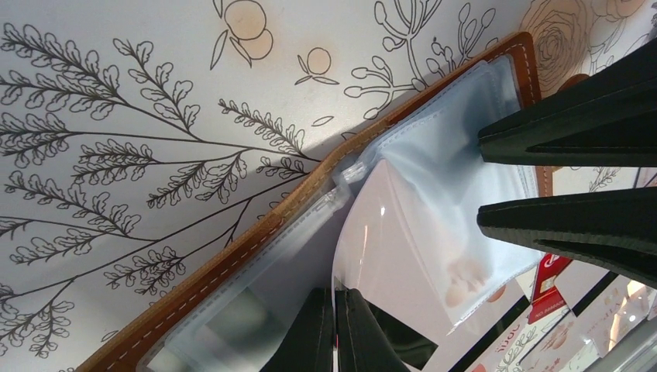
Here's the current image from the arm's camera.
i need the depth for the surface at (42, 109)
Measure in cm. Tell me briefly. Answer: I'd estimate 6.9 centimeters.
delta depth the surface at (237, 269) vs the surface at (1, 95) in cm? Tell me briefly. Answer: The surface at (237, 269) sits 3.3 centimeters further back.
How far away from the viewer does the surface at (208, 311) sit in cm? Tell me briefly. Answer: It's about 9.8 centimeters away.
Which object has the greater depth, the surface at (485, 202) or the surface at (357, 80)? Tell me briefly. Answer: Farther: the surface at (485, 202)
Estimate the camera's range to the surface at (295, 103). Measure in cm. Tell me briefly. Answer: Somewhere near 9.0 centimeters.
Tell me the distance between the surface at (208, 311) and the surface at (357, 80). Measure in cm. Tell me briefly. Answer: I'd say 8.0 centimeters.
So how far is the surface at (295, 103) from the surface at (1, 95) in cm? Tell me briefly. Answer: Looks like 6.1 centimeters.
How distant is the surface at (42, 109) from the surface at (485, 202) in cm? Tell me briefly. Answer: Looks like 13.1 centimeters.
